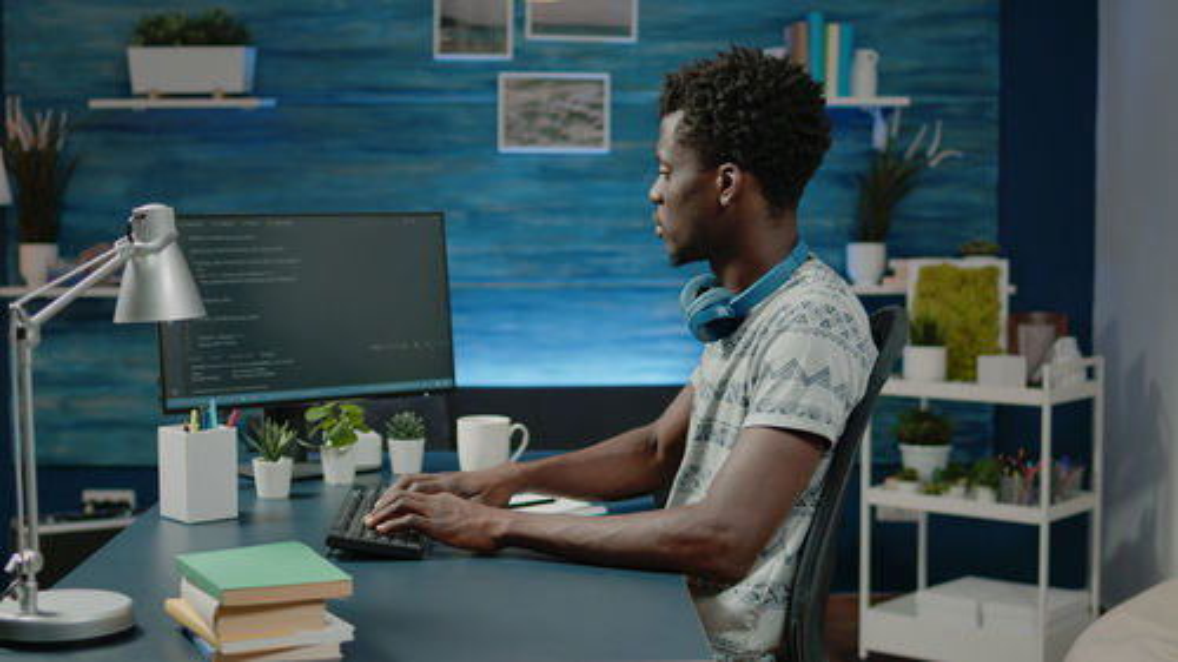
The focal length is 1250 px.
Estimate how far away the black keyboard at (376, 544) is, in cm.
163.7
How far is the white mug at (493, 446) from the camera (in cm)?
214.8
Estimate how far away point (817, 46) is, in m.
3.893
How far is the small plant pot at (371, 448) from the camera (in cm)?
225.6
